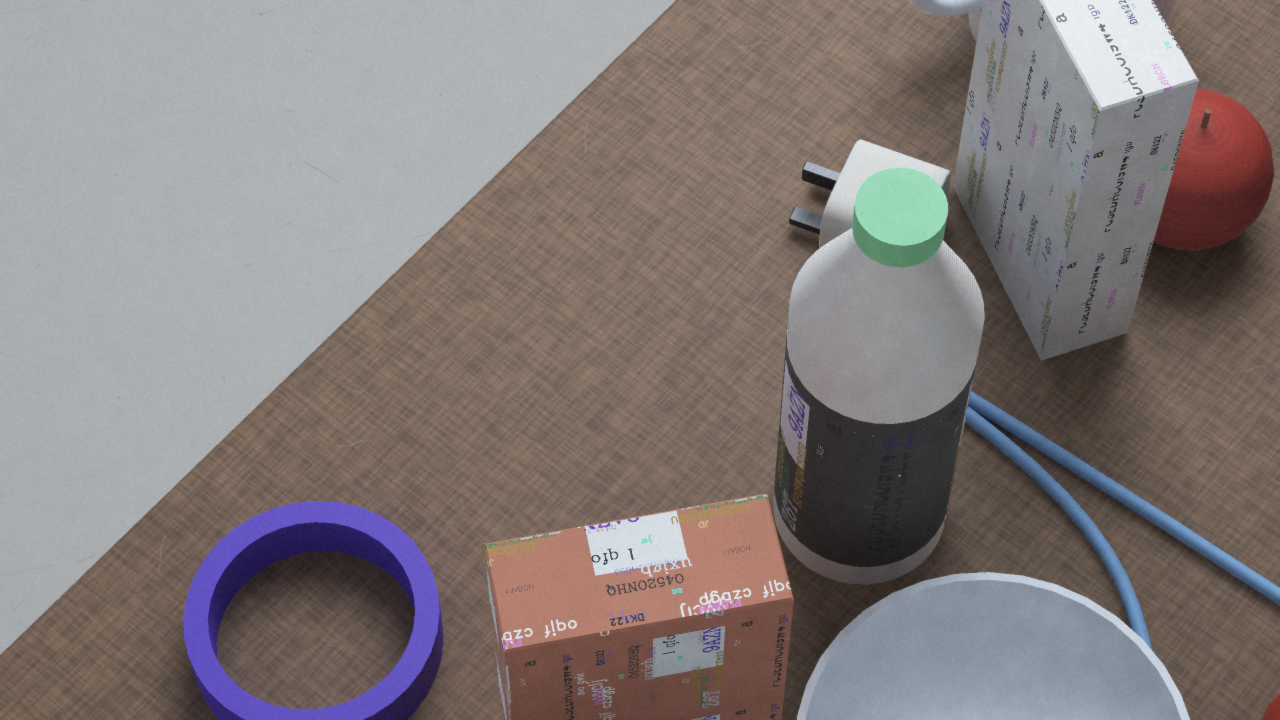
From this vantage point, how far off is the bottle at x=876, y=386? Use a full sentence.
The z-distance from the camera to the bottle at x=876, y=386 is 940 millimeters.
From this vantage point, how far off is the box at x=1071, y=157? Use a full sentence.
The z-distance from the camera to the box at x=1071, y=157 is 1011 millimeters.
From this vantage point, how far off is the spot at x=796, y=534? Use a full sentence.
The z-distance from the camera to the spot at x=796, y=534 is 1056 millimeters.
From this vantage point, how far off is the spot at x=673, y=364? Use a full sentence.
The z-distance from the camera to the spot at x=673, y=364 is 1115 millimeters.
From this vantage point, how far off is the spot at x=631, y=507? Use a full sentence.
The z-distance from the camera to the spot at x=631, y=507 is 1083 millimeters.
From this vantage point, how far off is the spot at x=979, y=396? Use a full sentence.
The z-distance from the camera to the spot at x=979, y=396 is 1102 millimeters.
